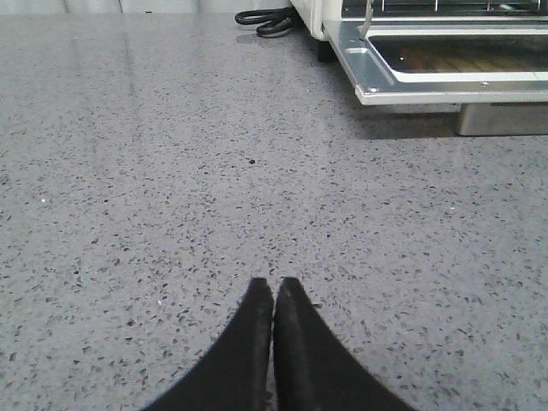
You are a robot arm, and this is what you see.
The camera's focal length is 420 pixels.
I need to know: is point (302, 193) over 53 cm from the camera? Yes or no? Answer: no
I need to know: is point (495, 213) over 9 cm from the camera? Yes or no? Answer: yes
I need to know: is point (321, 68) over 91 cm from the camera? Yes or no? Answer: no
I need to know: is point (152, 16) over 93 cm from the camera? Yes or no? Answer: no
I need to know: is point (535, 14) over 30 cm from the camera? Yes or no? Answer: yes
